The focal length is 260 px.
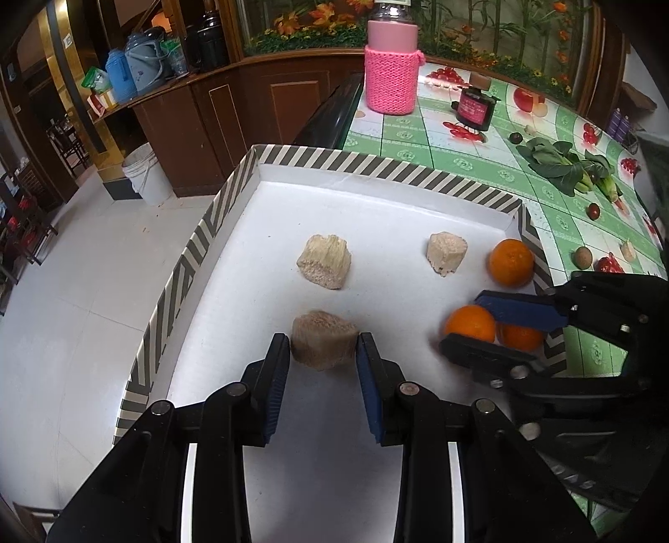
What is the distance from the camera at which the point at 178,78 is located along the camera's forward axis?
833mm

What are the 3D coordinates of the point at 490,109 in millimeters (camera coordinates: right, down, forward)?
(246, -241, 259)

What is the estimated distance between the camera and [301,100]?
1011mm

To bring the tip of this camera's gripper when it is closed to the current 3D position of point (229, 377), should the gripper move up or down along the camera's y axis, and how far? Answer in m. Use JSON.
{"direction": "down", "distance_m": 0.021}

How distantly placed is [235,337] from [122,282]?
4.717 ft

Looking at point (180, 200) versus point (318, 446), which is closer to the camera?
point (318, 446)

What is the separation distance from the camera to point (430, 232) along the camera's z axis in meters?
0.178

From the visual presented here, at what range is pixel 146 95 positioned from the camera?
80.4 cm

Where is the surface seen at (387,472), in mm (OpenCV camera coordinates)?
(33, 100, 98)

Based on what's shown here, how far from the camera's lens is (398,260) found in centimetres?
16.4

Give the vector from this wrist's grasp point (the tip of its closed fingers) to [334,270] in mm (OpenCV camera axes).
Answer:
(6, -37, 2)

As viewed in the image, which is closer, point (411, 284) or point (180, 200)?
point (411, 284)

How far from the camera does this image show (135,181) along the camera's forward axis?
125.6cm

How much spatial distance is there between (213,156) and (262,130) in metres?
0.291

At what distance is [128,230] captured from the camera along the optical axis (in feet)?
4.384

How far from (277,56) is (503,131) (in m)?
1.003

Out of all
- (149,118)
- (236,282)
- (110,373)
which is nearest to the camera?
(236,282)

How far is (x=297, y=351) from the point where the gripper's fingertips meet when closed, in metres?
0.017

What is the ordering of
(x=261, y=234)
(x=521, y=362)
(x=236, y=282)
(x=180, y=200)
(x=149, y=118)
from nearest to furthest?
(x=521, y=362), (x=236, y=282), (x=261, y=234), (x=149, y=118), (x=180, y=200)

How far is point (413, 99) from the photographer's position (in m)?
0.293

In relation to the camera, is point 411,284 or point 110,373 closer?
point 411,284

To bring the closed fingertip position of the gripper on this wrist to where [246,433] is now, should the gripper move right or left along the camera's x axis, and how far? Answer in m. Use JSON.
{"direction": "left", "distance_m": 0.023}

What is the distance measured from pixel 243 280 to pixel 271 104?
1228mm

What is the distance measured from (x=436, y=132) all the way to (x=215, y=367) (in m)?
0.354

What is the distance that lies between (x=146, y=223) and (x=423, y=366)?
173.0 cm

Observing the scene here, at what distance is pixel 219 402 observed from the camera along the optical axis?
0.070 metres

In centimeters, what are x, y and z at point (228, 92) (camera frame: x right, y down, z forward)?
(-44.4, -86.5, 94.6)
